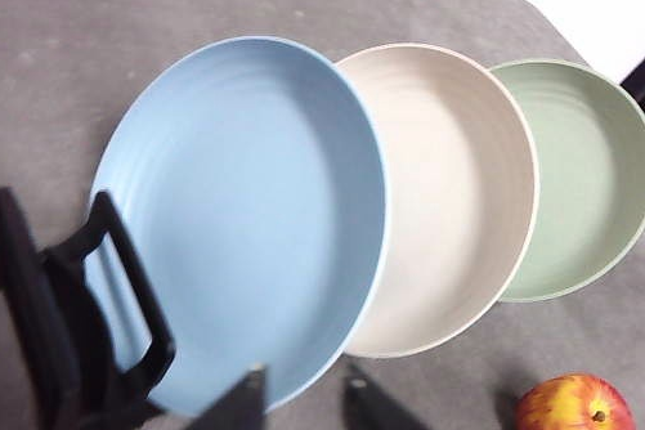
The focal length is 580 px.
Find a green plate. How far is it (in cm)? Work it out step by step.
Position in the image: (592, 130)
Edge pixels: (573, 64), (582, 285)
Size in the image = sqrt((582 - 573)**2 + (285 - 64)**2) = 221 px
Real size ~ 18.3 cm
Distance from the camera = focal length * real size / size in the image = 580 * 18.3 / 221 = 48.0 cm
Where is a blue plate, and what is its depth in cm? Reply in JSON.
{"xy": [242, 174], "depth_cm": 33.9}
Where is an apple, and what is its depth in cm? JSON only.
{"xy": [574, 420], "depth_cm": 40.6}
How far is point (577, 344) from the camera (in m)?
0.550
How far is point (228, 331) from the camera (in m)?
0.325
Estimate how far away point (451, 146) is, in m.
0.383
